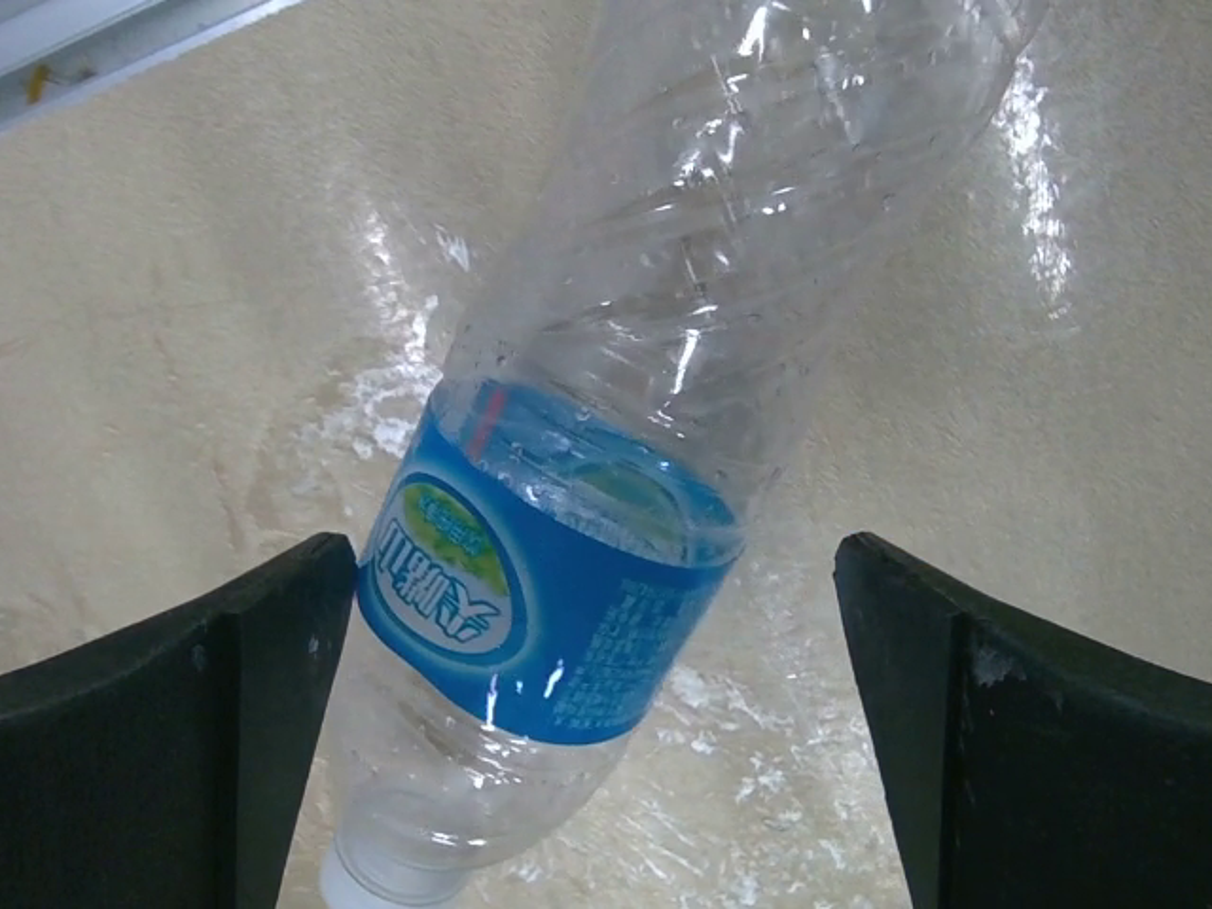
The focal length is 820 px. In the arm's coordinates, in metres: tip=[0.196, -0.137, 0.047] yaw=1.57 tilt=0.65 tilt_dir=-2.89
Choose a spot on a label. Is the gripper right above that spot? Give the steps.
Label: at (538, 620)
Where the gripper would land: (593, 552)
Gap right in the image ≈ -0.003 m
Gap up in the image ≈ 0.000 m
Image right, in the arm's axes = (cos(yaw), sin(yaw)) = (cos(1.57), sin(1.57)) = (0.001, 1.000)
Image up, in the arm's axes = (-sin(yaw), cos(yaw)) = (-1.000, 0.001)
Move = gap right · image right + gap up · image up = -0.003 · (0.001, 1.000) + 0.000 · (-1.000, 0.001) = (0.000, -0.003) m
Goal = tip + move = (0.196, -0.137) + (0.000, -0.003) = (0.196, -0.140) m
Length of the move = √(0.000² + (-0.003)²) = 0.003 m
Lined up (within 0.02 m)? 0.003 < 0.02, so yes
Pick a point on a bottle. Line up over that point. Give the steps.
Bottle: at (779, 114)
Where the gripper would land: (593, 552)
Gap right in the image ≈ 0.030 m
Gap up in the image ≈ 0.078 m
Image right, in the arm's axes = (cos(yaw), sin(yaw)) = (cos(1.57), sin(1.57)) = (0.001, 1.000)
Image up, in the arm's axes = (-sin(yaw), cos(yaw)) = (-1.000, 0.001)
Move = gap right · image right + gap up · image up = 0.030 · (0.001, 1.000) + 0.078 · (-1.000, 0.001) = (-0.078, 0.030) m
Goal = tip + move = (0.196, -0.137) + (-0.078, 0.030) = (0.118, -0.107) m
Length of the move = √((-0.078)² + 0.030²) = 0.084 m
Lined up to begin with (within 0.02 m)? 0.084 ≥ 0.02, so no
